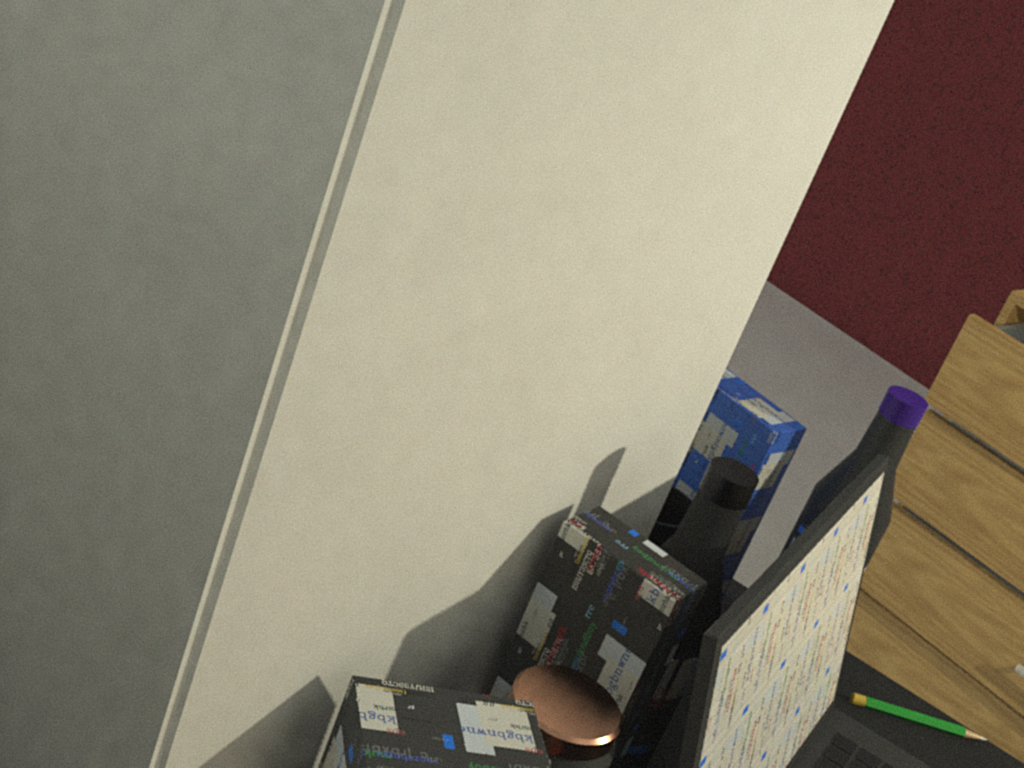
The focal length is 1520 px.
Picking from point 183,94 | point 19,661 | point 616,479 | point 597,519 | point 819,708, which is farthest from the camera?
point 819,708

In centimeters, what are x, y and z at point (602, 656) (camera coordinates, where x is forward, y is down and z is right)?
(85.1, 15.2, 5.1)

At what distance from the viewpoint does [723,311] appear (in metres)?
0.91

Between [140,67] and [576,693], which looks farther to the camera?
[576,693]

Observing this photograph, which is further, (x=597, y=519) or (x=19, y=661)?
(x=597, y=519)

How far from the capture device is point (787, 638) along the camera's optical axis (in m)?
0.91

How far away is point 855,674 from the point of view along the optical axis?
3.865ft

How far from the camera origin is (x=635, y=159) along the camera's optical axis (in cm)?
70.6

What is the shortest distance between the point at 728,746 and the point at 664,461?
0.20 meters

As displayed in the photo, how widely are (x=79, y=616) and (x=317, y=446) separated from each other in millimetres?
137

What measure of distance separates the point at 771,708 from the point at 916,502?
1.17m

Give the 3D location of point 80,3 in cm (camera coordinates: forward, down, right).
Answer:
(57.8, -14.4, -16.4)

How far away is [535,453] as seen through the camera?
2.609 feet

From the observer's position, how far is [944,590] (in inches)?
79.67

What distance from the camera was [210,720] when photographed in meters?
0.66

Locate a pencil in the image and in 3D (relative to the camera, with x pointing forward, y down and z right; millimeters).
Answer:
(912, 716), at (1142, 249, 300)

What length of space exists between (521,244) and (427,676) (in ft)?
0.95

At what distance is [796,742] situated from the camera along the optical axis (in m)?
1.02
